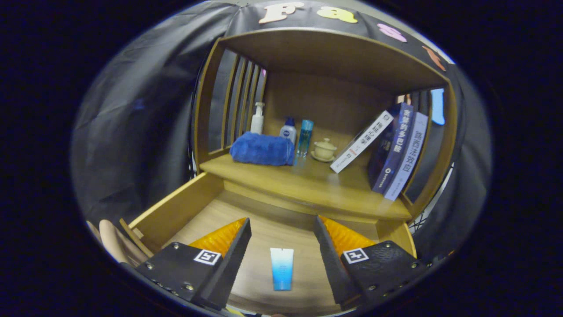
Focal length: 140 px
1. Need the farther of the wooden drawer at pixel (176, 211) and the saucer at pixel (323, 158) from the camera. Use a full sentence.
Of the pair the wooden drawer at pixel (176, 211) and the saucer at pixel (323, 158), the one farther out is the saucer.
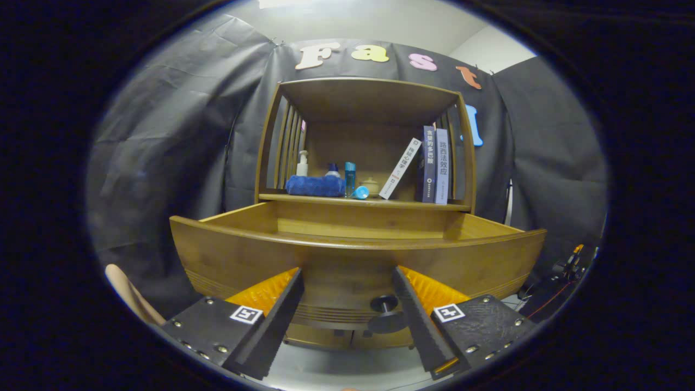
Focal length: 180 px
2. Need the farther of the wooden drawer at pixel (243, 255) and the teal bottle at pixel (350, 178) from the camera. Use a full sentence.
Of the pair the wooden drawer at pixel (243, 255) and the teal bottle at pixel (350, 178), the one farther out is the teal bottle.
